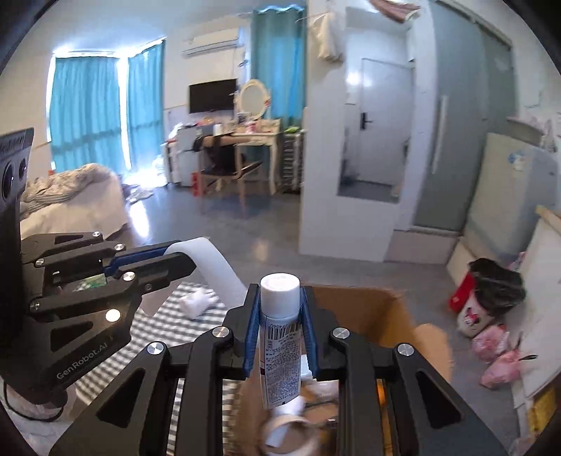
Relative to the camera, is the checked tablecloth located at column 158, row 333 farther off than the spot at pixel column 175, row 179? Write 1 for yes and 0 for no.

0

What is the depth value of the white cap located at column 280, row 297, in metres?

0.10 m.

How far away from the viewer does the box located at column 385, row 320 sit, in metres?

0.36 m.

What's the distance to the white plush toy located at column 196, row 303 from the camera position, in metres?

0.40 m.

